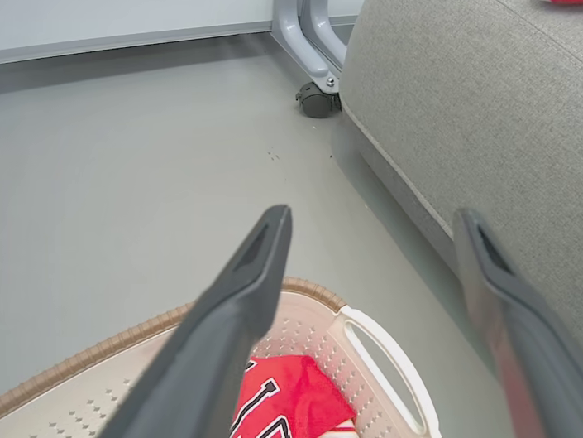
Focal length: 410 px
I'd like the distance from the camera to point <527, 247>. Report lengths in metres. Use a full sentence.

The depth of point <527, 247> is 0.335 metres.

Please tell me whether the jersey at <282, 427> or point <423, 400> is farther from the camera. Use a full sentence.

Looking at the jersey at <282, 427> and point <423, 400>, the one further back is the jersey at <282, 427>.

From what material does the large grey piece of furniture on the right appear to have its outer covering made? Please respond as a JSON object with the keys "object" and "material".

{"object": "large grey piece of furniture", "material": "woven fabric"}

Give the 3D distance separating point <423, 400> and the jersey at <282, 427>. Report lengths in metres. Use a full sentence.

From point <423, 400> to the jersey at <282, 427> it is 0.113 metres.

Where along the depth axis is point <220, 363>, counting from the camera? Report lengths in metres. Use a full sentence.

From where the picture was taken, point <220, 363> is about 0.071 metres away.

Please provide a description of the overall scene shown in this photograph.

The photograph looks down past two dark gripper fingers towards a smooth grey floor. A light-coloured basket holding a red item with white and black markings stands in the foreground, and a grey upholstered piece of furniture occupies the right side. In the background, a metal frame with a dark caster wheel is visible near a white panel.

